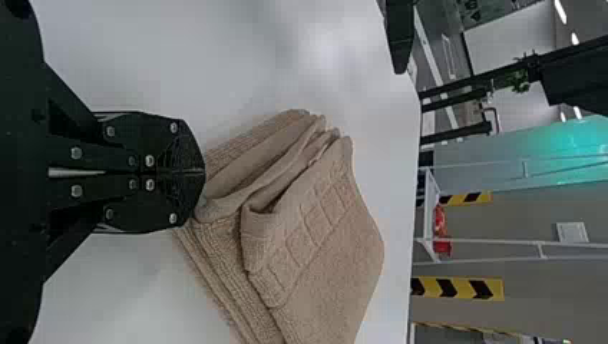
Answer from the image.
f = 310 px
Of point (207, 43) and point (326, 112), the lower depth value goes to point (207, 43).
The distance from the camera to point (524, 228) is 1.873 m.
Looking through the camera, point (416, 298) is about 2.110 m away.
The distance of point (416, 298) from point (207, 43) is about 2.256 m.
